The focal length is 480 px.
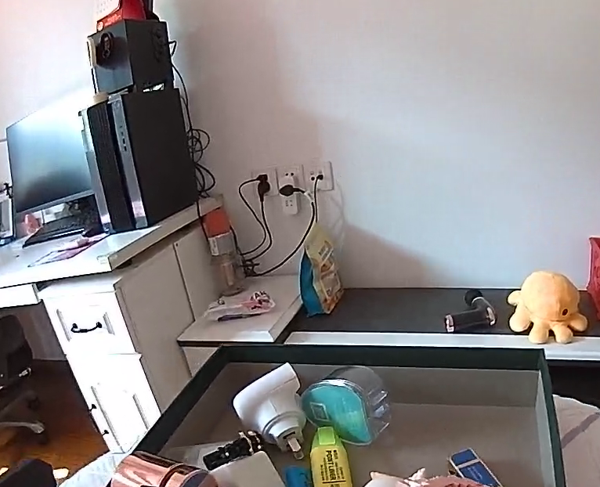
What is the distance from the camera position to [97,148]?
3.992ft

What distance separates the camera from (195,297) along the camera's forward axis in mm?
1372

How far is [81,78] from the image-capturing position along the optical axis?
1.60 meters

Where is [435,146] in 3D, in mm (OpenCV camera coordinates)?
(360, -278, 1278)

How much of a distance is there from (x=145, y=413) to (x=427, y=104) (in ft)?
3.68

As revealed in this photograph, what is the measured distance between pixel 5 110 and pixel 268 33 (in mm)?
1262

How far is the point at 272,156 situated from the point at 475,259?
2.199ft

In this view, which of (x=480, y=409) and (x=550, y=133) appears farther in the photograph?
(x=550, y=133)

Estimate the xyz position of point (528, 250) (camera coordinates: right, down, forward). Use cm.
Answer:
(64.0, 0.1, 126.5)

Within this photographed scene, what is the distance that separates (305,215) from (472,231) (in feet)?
1.60

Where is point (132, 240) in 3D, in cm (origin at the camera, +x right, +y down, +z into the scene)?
(-41.9, -2.2, 116.8)

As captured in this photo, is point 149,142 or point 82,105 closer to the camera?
point 149,142

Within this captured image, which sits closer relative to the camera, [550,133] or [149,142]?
[550,133]

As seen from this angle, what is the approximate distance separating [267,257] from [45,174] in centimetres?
88.7

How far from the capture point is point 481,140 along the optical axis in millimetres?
1232

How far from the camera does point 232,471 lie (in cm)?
26.7

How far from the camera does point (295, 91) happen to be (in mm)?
1368

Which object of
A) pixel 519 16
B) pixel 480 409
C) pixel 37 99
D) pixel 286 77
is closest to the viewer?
pixel 480 409

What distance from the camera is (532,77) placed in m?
1.14

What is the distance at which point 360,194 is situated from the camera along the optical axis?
4.562 feet

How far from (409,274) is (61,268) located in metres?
0.97

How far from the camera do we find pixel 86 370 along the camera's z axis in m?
1.22

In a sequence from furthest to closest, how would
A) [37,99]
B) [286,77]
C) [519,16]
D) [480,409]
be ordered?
[37,99]
[286,77]
[519,16]
[480,409]
